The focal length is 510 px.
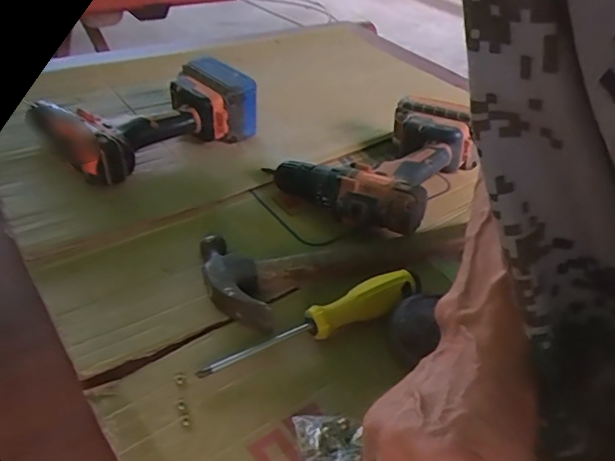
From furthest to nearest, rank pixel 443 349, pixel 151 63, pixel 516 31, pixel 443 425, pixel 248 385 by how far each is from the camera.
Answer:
pixel 151 63, pixel 248 385, pixel 443 349, pixel 443 425, pixel 516 31

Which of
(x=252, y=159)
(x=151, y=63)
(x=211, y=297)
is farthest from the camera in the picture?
(x=151, y=63)

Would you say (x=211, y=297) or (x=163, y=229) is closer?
(x=211, y=297)

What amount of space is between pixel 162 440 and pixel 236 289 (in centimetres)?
12.9

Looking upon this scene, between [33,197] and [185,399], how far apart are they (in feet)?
0.86

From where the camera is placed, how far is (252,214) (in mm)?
564

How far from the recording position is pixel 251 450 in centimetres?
35.0

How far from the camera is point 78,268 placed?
458mm

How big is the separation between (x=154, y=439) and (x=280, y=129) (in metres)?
0.54

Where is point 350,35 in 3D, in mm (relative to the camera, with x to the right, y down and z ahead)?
(89, -400, 1043)

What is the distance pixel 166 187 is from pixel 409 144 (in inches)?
11.38

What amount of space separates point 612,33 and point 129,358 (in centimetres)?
36.8

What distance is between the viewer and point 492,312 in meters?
0.27

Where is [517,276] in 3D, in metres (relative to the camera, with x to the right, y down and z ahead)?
(0.098, 0.021, 0.236)

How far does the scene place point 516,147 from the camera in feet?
0.71

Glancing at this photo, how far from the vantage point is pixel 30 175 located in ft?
1.72

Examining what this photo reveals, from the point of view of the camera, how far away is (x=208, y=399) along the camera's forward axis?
1.231 ft

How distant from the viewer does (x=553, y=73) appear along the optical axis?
18.6cm

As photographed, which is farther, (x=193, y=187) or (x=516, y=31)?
(x=193, y=187)

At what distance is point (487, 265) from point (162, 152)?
42.7cm

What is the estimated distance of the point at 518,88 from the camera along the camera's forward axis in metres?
0.20

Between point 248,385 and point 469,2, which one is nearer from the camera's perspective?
point 469,2

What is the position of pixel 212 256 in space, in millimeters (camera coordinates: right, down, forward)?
(-85, 24, 454)
